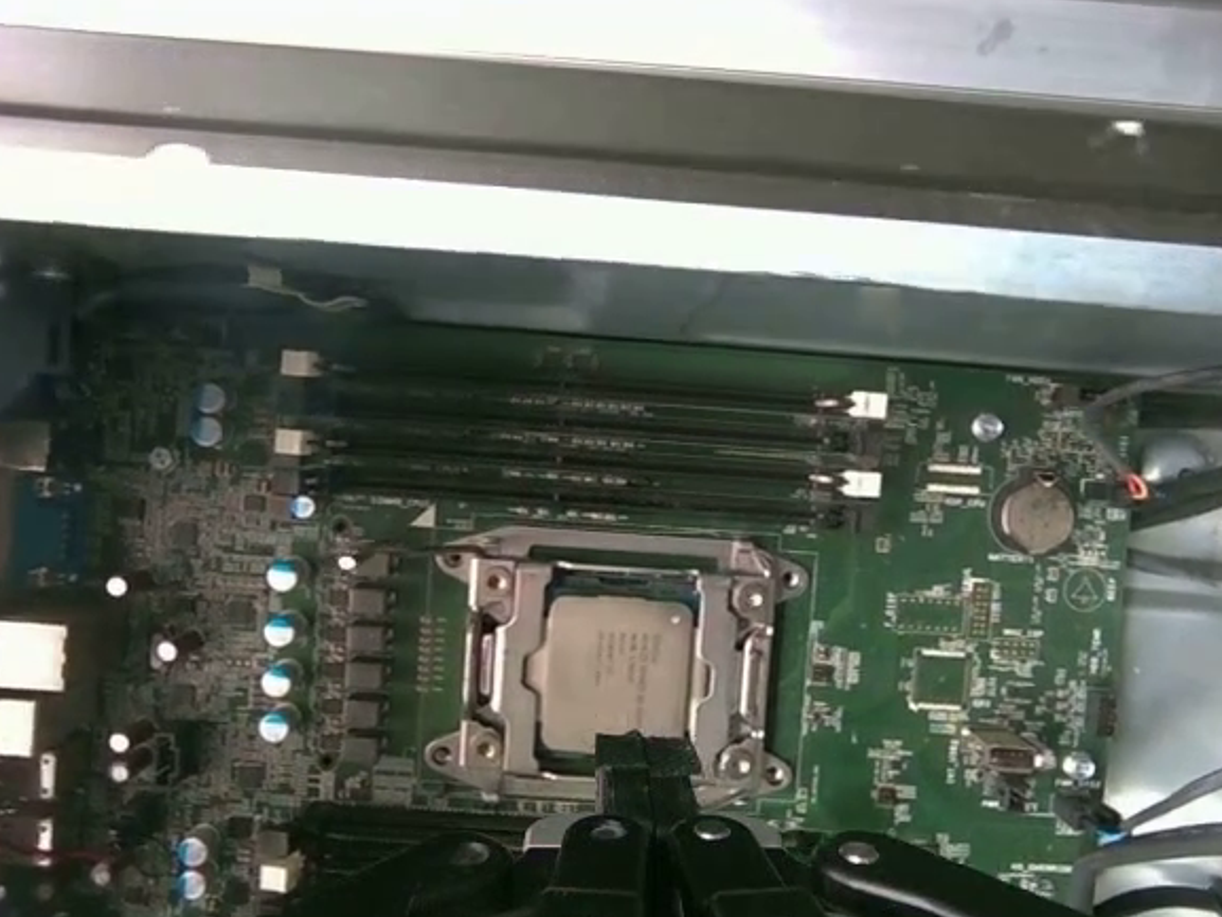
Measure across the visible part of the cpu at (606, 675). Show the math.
True size: about 4.5 cm
Opposite edges: (528, 675), (689, 675)
Size in the image = 689 - 528 = 161 px
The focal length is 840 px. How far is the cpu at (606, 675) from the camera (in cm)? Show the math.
Distance from the camera = focal length * true size / size in the image = 840 * 4.5 / 161 = 23.5 cm
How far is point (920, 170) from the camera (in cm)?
8.5
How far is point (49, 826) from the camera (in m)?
0.22
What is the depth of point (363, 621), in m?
0.24
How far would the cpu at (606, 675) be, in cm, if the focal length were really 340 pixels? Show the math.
Distance from the camera = focal length * true size / size in the image = 340 * 4.5 / 161 = 9.5 cm
